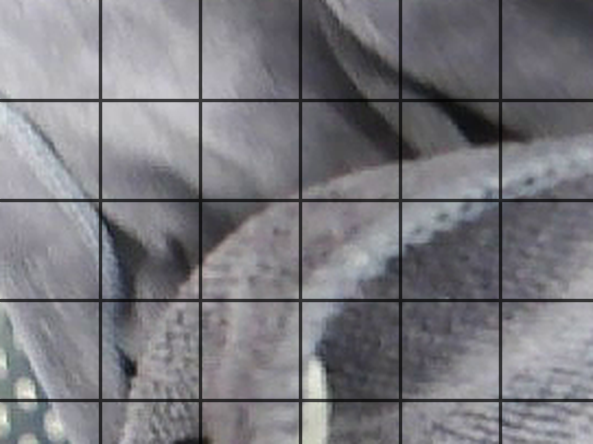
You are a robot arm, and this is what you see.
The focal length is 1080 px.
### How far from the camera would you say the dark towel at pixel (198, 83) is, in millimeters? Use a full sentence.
Relative to the camera, the dark towel at pixel (198, 83) sits at a depth of 204 mm.

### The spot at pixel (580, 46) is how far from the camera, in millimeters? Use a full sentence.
From the look of it, the spot at pixel (580, 46) is 168 mm from the camera.

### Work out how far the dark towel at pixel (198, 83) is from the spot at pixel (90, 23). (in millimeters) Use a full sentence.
The estimated distance from the spot at pixel (90, 23) to the dark towel at pixel (198, 83) is 24 mm.

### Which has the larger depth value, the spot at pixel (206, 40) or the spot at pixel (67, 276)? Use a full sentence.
Comparing the spot at pixel (67, 276) and the spot at pixel (206, 40), the more distant object is the spot at pixel (67, 276).

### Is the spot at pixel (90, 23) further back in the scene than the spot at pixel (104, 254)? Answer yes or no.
No

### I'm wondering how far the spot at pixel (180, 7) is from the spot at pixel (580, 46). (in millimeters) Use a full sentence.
The real-world distance between the spot at pixel (580, 46) and the spot at pixel (180, 7) is approximately 70 mm.

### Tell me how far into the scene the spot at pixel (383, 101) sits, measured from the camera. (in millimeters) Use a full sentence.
The distance from the camera to the spot at pixel (383, 101) comes out to 185 mm.

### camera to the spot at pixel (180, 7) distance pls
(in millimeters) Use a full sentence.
The spot at pixel (180, 7) is at a depth of 194 mm.

